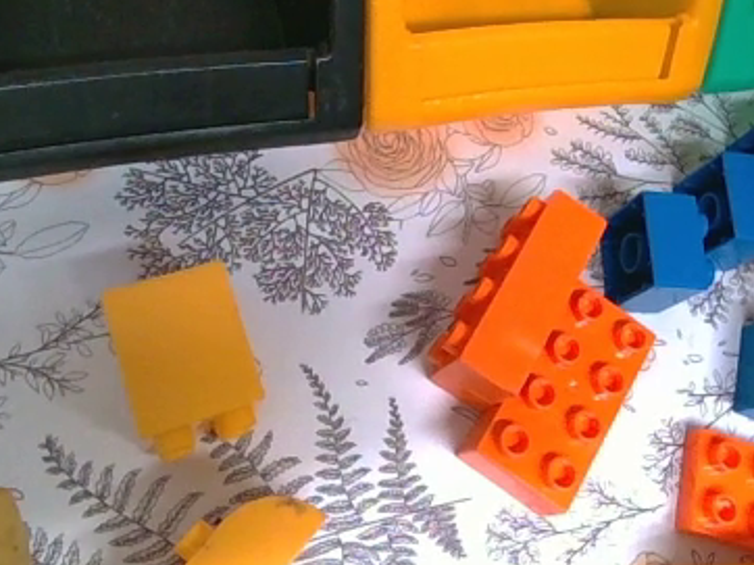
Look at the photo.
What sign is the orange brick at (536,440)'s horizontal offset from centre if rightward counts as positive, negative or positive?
Positive.
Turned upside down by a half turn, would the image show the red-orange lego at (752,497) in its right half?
No.
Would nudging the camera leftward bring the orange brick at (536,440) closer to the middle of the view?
No.
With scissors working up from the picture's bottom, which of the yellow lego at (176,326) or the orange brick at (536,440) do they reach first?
The orange brick.
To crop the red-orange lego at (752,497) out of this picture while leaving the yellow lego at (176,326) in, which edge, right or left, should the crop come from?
Right.
